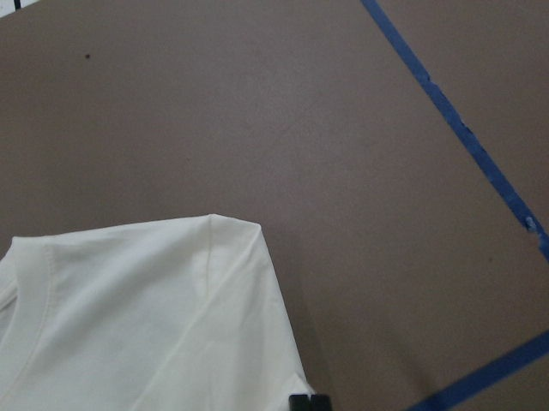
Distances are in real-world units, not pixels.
From the spot at 176,343 to the spot at 87,266 it is 3.0 inches.
Seen from the camera, the spot at 411,224 lies at a depth of 9.9 inches.
The distance separating the spot at 232,291 and the spot at 84,313 is roughly 3.7 inches.
The depth of the spot at 232,291 is 9.1 inches.
In camera coordinates, the spot at 176,343 has a depth of 9.2 inches.
